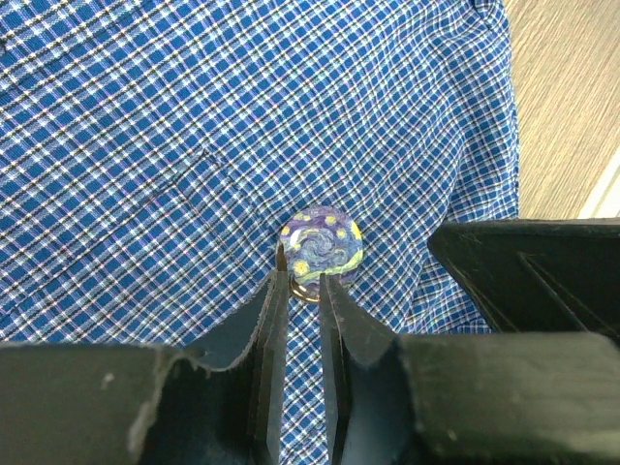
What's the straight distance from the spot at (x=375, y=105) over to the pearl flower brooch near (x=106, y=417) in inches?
I can't see the pearl flower brooch here.
